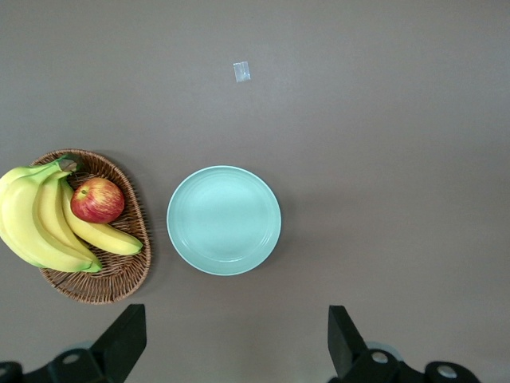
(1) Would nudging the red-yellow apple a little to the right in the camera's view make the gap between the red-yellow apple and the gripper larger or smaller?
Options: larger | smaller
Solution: smaller
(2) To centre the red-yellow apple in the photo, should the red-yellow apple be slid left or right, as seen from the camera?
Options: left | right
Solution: right
